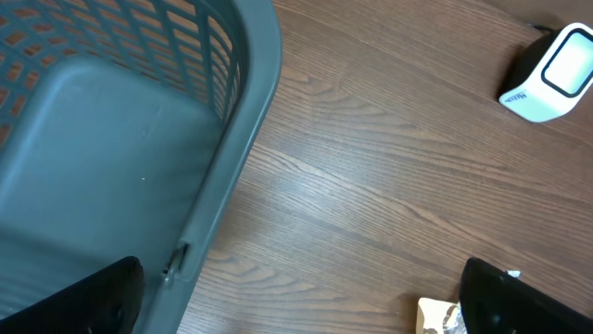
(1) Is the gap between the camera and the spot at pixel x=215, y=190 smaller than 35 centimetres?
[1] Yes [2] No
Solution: [1]
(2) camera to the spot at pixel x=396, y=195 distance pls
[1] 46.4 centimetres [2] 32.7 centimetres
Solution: [1]
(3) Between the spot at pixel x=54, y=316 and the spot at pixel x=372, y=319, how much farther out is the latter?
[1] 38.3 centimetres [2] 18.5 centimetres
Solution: [1]
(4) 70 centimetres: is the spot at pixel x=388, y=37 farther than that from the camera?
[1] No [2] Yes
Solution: [1]
